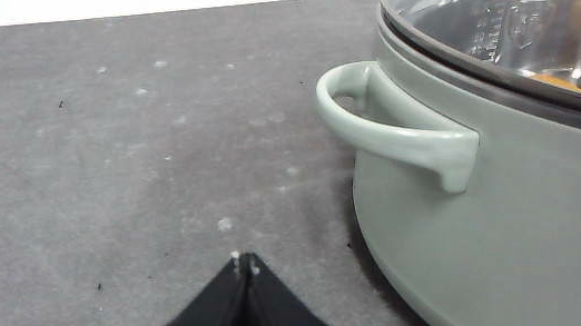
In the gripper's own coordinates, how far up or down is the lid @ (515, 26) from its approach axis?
1.8 inches up
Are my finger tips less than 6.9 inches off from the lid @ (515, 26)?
no
